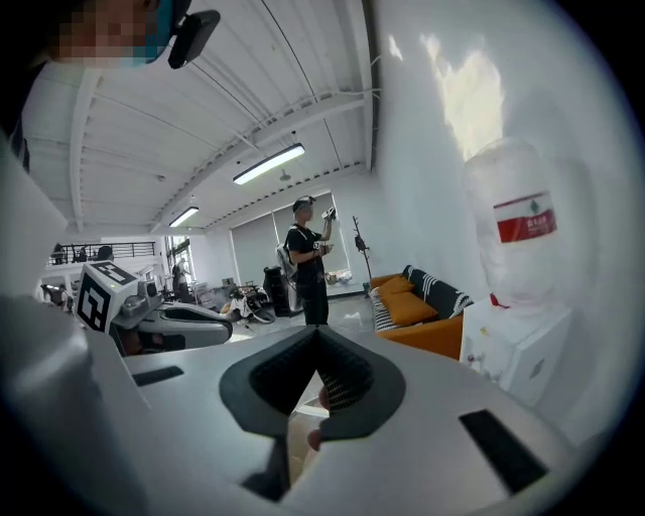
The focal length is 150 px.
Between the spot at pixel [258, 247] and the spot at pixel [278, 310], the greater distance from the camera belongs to the spot at pixel [258, 247].
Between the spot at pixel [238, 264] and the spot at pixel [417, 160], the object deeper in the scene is the spot at pixel [238, 264].
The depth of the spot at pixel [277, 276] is 10.3 ft.
